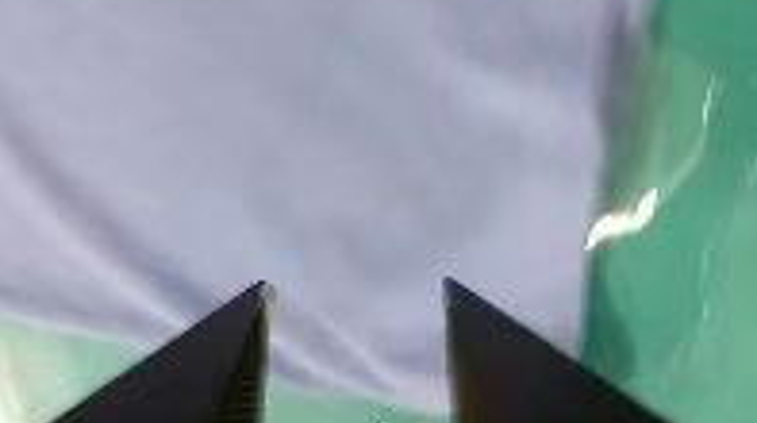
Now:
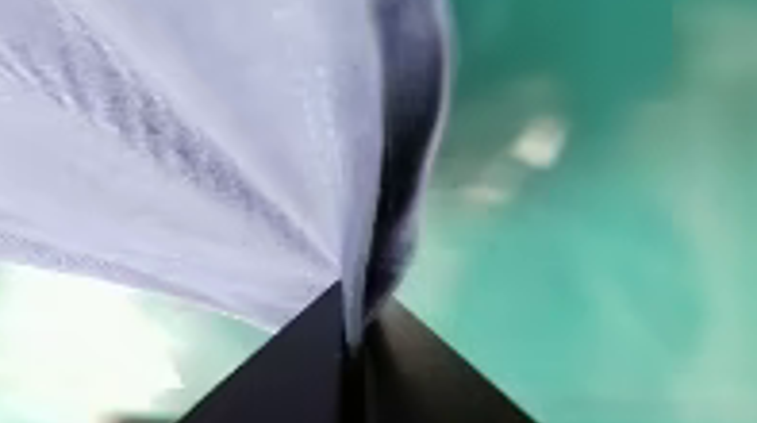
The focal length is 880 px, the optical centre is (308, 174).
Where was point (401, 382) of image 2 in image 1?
on the gripper
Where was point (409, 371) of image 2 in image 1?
on the gripper
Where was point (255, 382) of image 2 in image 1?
on the gripper
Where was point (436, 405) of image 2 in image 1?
on the gripper
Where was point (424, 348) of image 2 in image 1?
on the gripper
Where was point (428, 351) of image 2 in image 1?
on the gripper
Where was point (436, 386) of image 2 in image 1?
on the gripper
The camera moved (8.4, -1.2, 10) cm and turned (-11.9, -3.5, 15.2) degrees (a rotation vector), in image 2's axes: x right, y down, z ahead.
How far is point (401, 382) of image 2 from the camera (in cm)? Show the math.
Same point in image 1: it moves with the camera, so can't triangulate
Depth: about 12.1 cm
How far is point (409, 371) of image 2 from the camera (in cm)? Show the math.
Same point in image 1: it moves with the camera, so can't triangulate
Depth: about 12.5 cm
